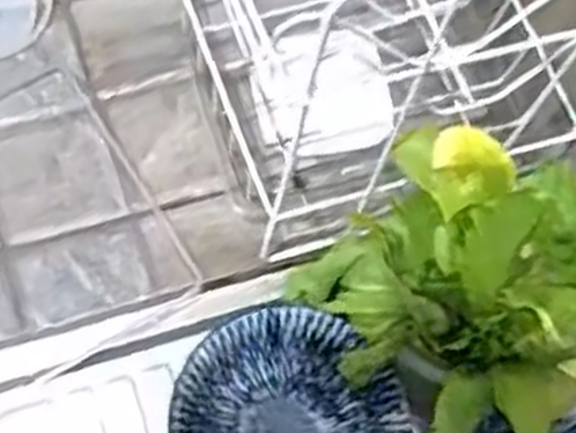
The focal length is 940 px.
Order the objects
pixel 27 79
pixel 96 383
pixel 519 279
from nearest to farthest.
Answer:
pixel 519 279 < pixel 96 383 < pixel 27 79

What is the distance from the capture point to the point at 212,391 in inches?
23.89

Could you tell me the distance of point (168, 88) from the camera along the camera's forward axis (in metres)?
0.73

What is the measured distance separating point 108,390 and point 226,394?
0.09m

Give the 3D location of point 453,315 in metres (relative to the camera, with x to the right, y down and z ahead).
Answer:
(0.092, 0.056, 0.529)

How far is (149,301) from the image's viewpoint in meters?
0.67

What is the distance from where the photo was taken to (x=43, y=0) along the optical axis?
2.453ft

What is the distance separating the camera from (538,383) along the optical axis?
1.790 feet

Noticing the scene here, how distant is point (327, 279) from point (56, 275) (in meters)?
0.21

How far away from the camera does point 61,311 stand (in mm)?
657

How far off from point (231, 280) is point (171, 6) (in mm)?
228

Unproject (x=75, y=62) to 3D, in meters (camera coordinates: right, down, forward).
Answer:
(-0.167, -0.120, 0.734)

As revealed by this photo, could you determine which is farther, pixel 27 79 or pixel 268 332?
pixel 27 79

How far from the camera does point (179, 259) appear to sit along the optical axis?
2.246ft

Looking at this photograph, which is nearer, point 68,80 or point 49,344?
point 49,344

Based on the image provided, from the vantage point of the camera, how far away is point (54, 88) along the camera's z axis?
724mm

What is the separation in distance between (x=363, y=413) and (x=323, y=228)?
5.39 inches

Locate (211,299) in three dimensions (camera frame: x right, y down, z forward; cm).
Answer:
(-5.5, 6.0, 67.8)

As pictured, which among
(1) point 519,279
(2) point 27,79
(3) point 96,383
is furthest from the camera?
(2) point 27,79

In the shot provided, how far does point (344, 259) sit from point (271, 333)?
7.9cm

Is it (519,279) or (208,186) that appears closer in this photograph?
(519,279)

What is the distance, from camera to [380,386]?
600 mm

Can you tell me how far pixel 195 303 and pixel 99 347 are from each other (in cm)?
7.6
